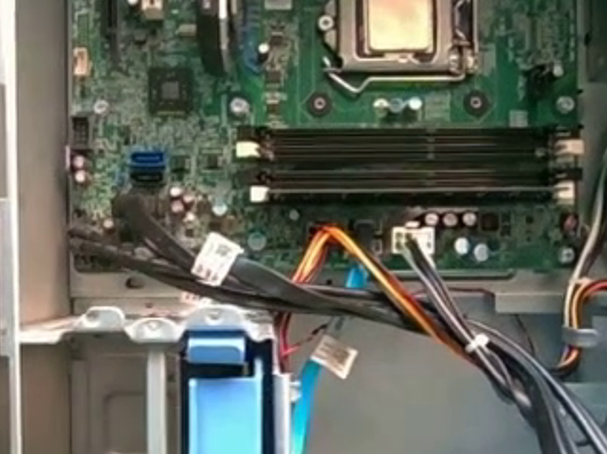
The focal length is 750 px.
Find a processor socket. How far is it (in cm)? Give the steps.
Location: (390, 23)
Edge pixels: (320, 29), (475, 24)
Apparent size = sqrt((475 - 320)^2 + (29 - 24)^2) = 155 px
True size: about 7.4 cm
Depth = focal length * true size / apparent size = 750 * 7.4 / 155 = 35.8 cm
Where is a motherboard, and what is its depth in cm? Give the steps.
Location: (326, 17)
Edge pixels: (72, 52), (577, 52)
Apparent size = 577 - 72 = 505 px
True size: about 24.0 cm
Depth = focal length * true size / apparent size = 750 * 24.0 / 505 = 35.6 cm
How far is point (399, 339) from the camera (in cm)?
37.7
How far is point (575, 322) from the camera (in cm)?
33.4
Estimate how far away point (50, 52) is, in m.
0.329
